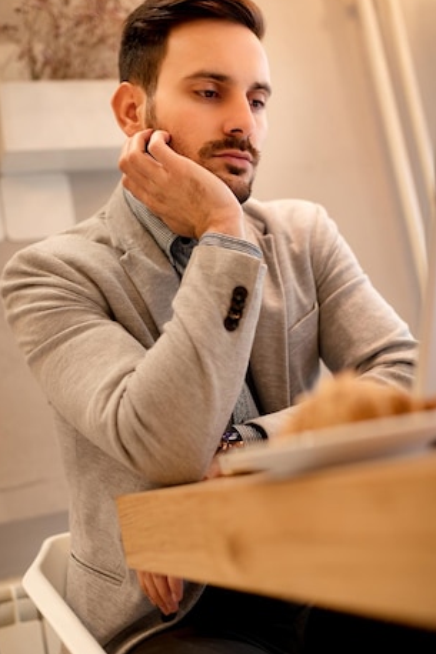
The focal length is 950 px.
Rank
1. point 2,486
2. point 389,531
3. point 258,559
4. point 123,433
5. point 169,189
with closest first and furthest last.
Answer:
point 389,531
point 258,559
point 123,433
point 169,189
point 2,486

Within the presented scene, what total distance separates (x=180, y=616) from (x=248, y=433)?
0.25 metres

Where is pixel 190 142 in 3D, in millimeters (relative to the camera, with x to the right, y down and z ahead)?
(-43, -291, 1493)

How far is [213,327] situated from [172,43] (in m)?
0.66

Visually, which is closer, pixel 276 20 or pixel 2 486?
pixel 2 486

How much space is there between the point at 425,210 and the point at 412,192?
10cm

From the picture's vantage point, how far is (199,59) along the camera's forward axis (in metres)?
1.50

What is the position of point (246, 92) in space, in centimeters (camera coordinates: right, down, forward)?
(5, -38, 152)

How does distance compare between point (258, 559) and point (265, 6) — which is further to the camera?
point (265, 6)

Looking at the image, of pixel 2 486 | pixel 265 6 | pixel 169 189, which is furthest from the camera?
pixel 265 6

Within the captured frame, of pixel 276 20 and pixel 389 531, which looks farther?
pixel 276 20

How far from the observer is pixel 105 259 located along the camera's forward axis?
4.58ft

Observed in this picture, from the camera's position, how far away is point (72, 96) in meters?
2.18

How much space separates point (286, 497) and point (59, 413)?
0.79 meters

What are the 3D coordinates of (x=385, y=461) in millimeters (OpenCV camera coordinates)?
(108, 88, 615)

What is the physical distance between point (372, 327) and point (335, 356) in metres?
0.08

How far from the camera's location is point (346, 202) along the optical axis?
2.59m

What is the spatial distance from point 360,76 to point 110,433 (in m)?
1.83

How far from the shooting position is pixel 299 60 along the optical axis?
260cm

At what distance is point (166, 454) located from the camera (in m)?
1.07

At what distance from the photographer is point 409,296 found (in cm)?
258

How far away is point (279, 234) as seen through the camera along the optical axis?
62.8 inches

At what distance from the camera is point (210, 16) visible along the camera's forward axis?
153 centimetres
